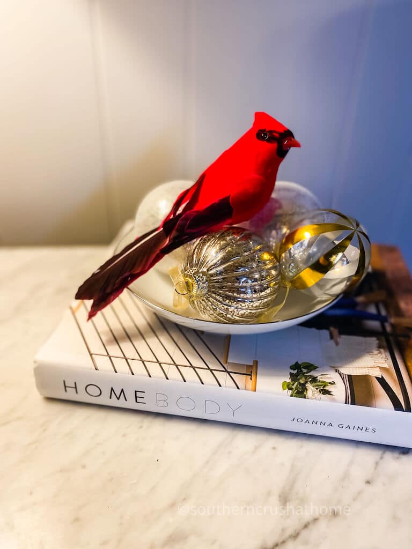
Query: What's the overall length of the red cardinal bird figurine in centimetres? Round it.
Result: 22
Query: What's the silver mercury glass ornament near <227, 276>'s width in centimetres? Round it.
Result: 8
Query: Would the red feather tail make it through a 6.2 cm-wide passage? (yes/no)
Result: yes
